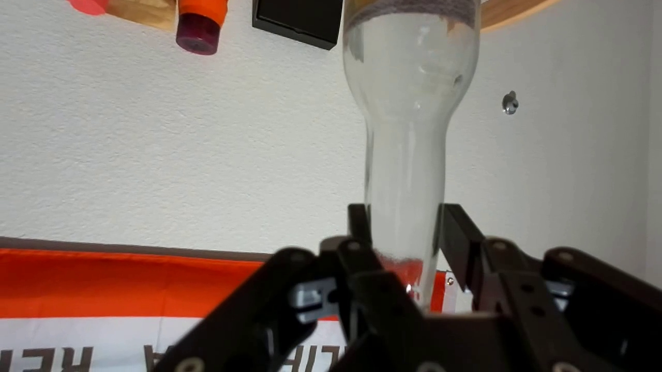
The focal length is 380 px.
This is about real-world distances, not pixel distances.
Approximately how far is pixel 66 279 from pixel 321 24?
0.747 meters

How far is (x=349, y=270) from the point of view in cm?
11.1

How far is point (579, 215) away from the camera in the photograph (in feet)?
4.504

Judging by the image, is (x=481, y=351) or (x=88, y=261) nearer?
(x=481, y=351)

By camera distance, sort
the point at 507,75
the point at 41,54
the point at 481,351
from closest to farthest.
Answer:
the point at 481,351
the point at 41,54
the point at 507,75

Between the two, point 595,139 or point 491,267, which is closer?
point 491,267

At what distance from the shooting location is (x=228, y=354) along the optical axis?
82 millimetres

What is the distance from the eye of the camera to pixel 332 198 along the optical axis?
0.951m

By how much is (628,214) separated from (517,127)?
0.704 meters

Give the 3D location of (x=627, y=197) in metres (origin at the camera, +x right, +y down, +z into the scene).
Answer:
(1.160, 0.040, 1.502)

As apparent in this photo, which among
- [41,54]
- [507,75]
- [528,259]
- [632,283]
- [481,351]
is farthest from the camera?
[507,75]

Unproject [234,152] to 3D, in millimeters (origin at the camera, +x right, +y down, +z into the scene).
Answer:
(-221, -76, 844)

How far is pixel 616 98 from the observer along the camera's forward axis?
146.7 centimetres

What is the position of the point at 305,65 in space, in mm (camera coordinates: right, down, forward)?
(-68, -298, 928)

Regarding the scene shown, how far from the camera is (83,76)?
2.364 ft

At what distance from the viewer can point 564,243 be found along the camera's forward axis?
133.8 cm

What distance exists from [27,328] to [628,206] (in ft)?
6.229

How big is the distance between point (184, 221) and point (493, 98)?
3.155 feet

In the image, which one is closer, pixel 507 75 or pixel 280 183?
pixel 280 183

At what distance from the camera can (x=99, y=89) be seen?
0.731m

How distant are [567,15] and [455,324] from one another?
1.603 m

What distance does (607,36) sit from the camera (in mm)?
1441

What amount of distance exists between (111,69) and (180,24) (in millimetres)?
194
